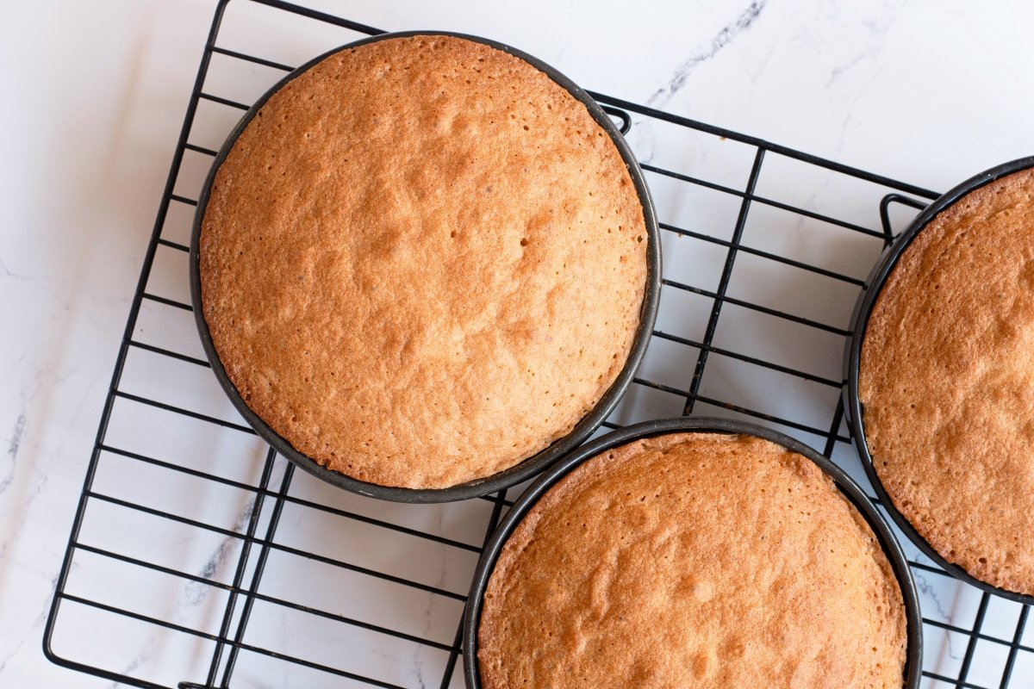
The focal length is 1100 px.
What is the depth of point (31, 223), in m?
0.581
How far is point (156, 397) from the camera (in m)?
0.575
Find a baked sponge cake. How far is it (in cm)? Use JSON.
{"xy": [422, 262], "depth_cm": 47.4}
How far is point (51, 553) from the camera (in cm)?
58.1
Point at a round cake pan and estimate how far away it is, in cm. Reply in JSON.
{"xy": [557, 444], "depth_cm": 49.4}
